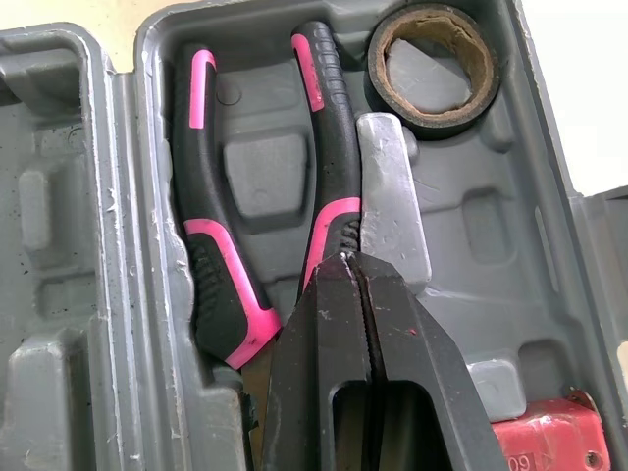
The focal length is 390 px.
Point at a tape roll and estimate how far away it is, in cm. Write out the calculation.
Position in the image: (435, 61)
Edges: (368, 71), (497, 71)
Size in pixels = 497 - 368 = 129 px
Physical size ≈ 4.1 cm
Depth = focal length * physical size / size in pixels = 390 * 4.1 / 129 = 12.4 cm
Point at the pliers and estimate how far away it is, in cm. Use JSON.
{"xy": [211, 244], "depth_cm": 10.9}
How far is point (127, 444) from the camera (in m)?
0.098
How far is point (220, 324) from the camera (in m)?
0.105
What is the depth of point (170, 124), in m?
0.118
